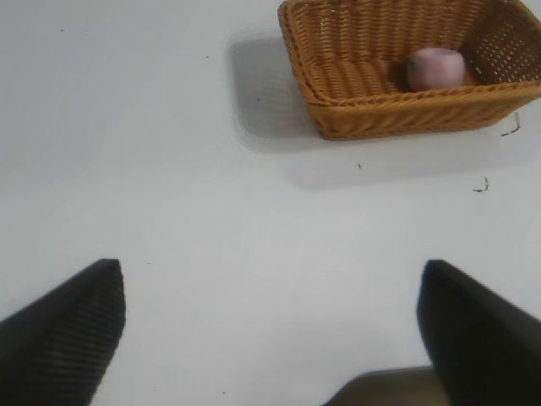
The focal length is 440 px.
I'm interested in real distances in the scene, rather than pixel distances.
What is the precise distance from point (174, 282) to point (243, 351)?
78 mm

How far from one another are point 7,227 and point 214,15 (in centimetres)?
34.7

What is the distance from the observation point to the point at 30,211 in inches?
15.25

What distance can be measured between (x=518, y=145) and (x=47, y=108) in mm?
483

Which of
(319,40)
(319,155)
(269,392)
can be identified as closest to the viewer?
(269,392)

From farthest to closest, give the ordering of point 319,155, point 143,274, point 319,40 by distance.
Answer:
point 319,40 > point 319,155 > point 143,274

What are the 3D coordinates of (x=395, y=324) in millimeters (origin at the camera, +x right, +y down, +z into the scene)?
(90, 101, 333)

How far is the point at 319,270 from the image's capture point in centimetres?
35.7

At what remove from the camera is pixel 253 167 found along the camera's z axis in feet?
1.375

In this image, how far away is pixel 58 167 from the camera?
1.364 feet

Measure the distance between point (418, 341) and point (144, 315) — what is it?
0.206 meters

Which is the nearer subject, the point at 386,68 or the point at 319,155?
the point at 319,155

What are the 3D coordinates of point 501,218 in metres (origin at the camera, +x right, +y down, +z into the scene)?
(0.201, 0.024, 0.391)

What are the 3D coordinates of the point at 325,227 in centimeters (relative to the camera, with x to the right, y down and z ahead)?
(4.4, 3.1, 38.0)

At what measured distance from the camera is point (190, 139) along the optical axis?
0.438m

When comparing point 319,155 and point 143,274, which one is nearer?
point 143,274

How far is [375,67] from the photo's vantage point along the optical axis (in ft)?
1.646

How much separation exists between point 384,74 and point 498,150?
14.6cm

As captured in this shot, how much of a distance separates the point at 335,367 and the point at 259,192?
0.537 feet

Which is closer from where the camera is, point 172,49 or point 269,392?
point 269,392

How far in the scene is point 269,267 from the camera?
35.8 centimetres

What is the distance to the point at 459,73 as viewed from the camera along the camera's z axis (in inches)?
17.53

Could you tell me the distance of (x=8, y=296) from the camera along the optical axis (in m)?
0.343
